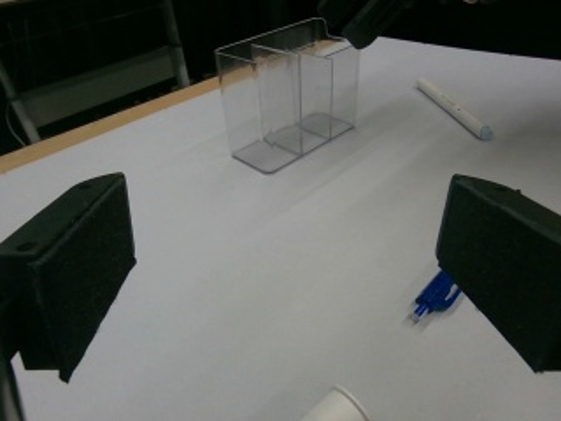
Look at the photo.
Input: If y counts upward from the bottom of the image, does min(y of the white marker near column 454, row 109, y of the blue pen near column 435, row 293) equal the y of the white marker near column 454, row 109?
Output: no
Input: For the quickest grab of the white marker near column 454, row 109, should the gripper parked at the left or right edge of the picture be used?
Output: right
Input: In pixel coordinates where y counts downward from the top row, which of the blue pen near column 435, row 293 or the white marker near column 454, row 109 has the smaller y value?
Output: the white marker
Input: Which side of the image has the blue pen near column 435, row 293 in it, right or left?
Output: right
